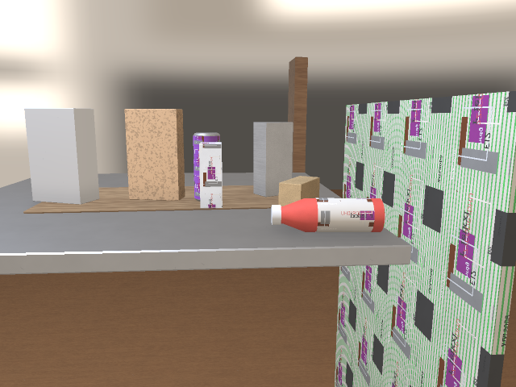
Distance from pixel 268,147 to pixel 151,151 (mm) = 234
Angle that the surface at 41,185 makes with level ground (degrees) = 90
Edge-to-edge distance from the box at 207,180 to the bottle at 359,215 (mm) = 158
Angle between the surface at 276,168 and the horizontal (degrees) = 90
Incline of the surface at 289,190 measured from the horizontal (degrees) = 90
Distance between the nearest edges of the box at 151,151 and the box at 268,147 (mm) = 148
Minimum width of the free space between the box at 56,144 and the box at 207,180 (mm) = 214
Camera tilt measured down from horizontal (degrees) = 10
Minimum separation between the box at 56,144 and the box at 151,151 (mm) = 61
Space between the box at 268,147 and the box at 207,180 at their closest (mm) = 105
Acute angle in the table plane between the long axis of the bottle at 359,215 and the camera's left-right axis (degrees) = 1
